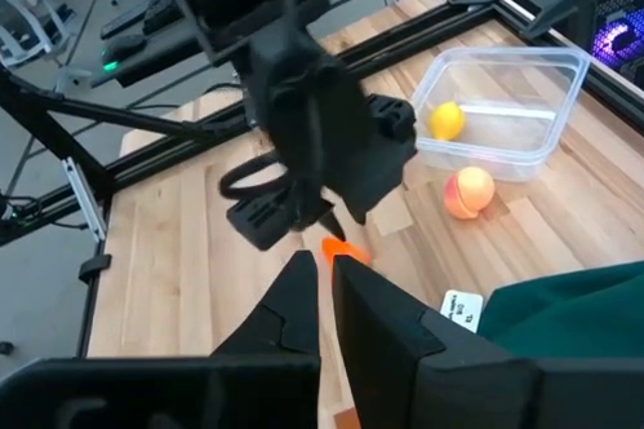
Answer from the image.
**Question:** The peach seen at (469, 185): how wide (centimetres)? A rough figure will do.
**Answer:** 6 centimetres

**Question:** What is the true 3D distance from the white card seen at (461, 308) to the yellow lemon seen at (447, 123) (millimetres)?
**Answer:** 230 millimetres

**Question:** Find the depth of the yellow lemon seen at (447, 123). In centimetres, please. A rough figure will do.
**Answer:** 52 centimetres

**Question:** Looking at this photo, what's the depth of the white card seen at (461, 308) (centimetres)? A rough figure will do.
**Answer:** 41 centimetres

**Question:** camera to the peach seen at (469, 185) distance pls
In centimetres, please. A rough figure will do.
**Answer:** 44 centimetres

